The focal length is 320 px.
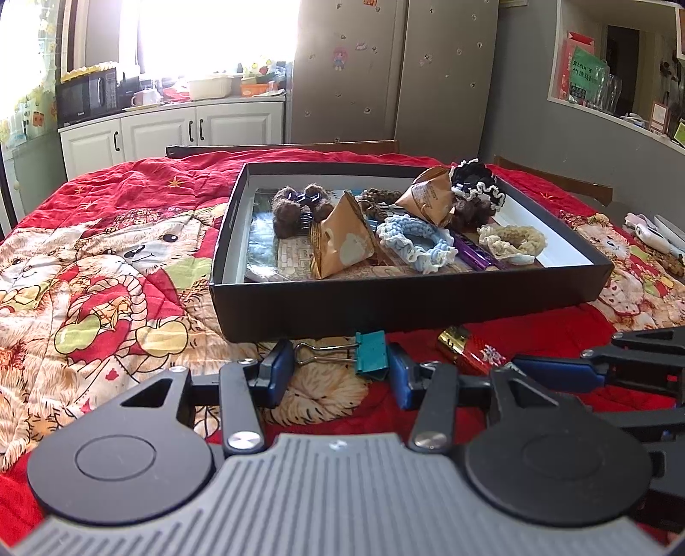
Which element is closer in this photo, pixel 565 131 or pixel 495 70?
pixel 565 131

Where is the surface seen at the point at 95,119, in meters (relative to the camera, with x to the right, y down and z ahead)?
(-1.328, -0.834, 1.206)

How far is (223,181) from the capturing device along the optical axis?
362 mm

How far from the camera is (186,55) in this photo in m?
1.50

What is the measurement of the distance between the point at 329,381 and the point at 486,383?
0.282 ft

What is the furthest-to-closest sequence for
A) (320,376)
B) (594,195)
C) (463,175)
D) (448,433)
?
1. (594,195)
2. (463,175)
3. (320,376)
4. (448,433)

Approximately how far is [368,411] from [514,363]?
86 millimetres

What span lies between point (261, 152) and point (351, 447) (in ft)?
1.58

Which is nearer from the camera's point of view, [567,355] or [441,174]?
[567,355]

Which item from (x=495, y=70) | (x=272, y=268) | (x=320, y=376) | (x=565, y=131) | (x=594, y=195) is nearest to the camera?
(x=320, y=376)

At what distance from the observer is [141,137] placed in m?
1.35

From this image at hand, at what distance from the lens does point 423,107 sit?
4.048 feet

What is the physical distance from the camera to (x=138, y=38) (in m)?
1.33

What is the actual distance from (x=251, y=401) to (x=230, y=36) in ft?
7.12

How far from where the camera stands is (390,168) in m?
0.35

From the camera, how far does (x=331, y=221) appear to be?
8.46 inches

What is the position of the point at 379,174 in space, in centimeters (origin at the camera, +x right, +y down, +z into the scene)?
(4.7, -11.1, 35.2)

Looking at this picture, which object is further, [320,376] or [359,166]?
[359,166]

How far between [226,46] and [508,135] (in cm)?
170.9

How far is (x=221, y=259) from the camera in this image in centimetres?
18.1

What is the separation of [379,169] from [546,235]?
20.5cm

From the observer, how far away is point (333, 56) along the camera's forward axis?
105.2cm

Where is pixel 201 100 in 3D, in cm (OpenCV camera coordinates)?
(-70.1, -87.5, 135.1)
